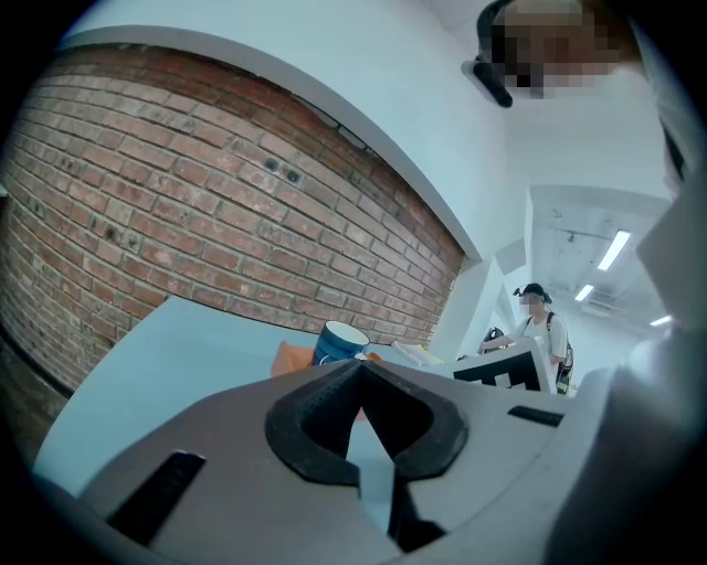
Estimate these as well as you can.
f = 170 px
range to the spot at pixel (x=252, y=208): 38.5 centimeters
farther one between the spot at pixel (x=241, y=345) and the spot at pixel (x=455, y=180): The spot at pixel (x=455, y=180)
estimated depth of the spot at pixel (x=255, y=379): 24.9 centimeters
the spot at pixel (x=308, y=201) z-depth: 45.7 centimeters
less depth (the spot at pixel (x=263, y=296) vs the spot at pixel (x=379, y=351)): The spot at pixel (x=263, y=296)
range the spot at pixel (x=252, y=208) to the spot at pixel (x=455, y=180): 76.9 centimeters
true distance the spot at pixel (x=255, y=379) to the spot at pixel (x=241, y=345): 10.2 centimeters
measured distance the spot at pixel (x=263, y=296) to the spot at pixel (x=308, y=201): 31.0 centimeters
